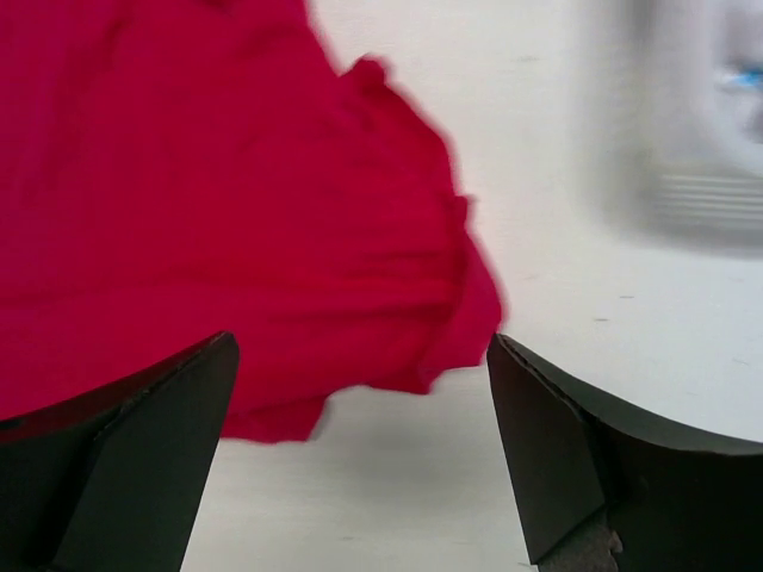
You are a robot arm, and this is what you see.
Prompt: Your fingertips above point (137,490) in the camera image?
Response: Yes.

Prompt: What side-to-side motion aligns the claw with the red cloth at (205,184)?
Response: 10.4 centimeters to the left.

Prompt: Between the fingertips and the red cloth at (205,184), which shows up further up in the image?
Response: The red cloth at (205,184).

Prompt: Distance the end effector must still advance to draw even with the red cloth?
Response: ~15.2 centimeters.

